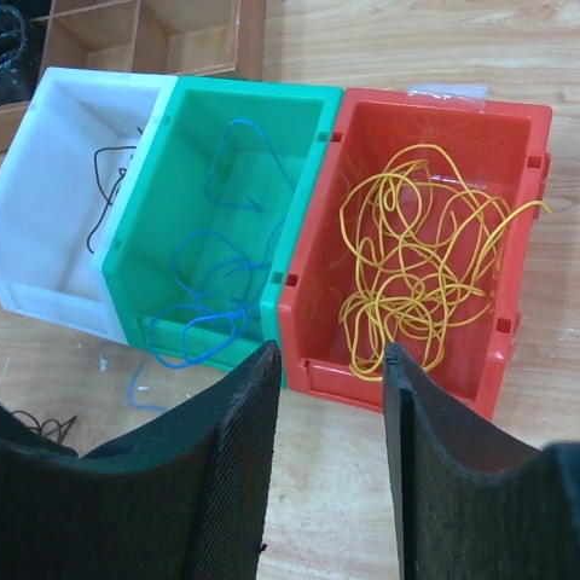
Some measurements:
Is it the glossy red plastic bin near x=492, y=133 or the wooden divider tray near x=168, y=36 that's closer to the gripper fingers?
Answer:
the glossy red plastic bin
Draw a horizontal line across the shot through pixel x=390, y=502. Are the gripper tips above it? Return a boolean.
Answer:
true
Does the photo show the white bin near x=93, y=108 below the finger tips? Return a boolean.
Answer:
false
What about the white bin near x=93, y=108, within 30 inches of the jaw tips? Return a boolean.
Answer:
true
